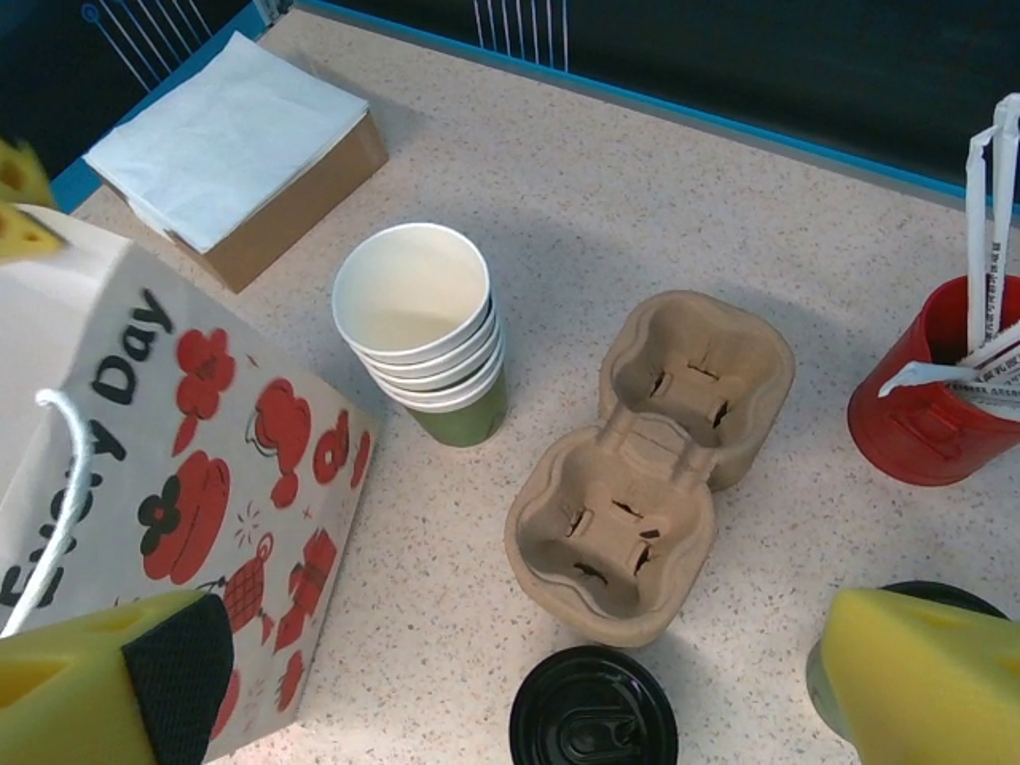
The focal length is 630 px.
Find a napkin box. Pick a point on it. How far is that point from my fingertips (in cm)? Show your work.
Where the fingertips would meet: pixel (521, 620), depth: about 9.3 cm
Napkin box: pixel (239, 152), depth: about 57.6 cm
Ahead = object depth - fingertip depth = 57.6 - 9.3 = 48.3 cm
Right of the fingertips: about -25.5 cm
Down from the fingertips: about -25.5 cm
Total distance = sqrt(ahead^2 + right^2 + down^2) = sqrt(48.3^2 + (-25.5)^2 + (-25.5)^2) = 60.3 cm
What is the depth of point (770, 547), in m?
0.419
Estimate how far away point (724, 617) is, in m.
0.404
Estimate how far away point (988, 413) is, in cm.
32.9
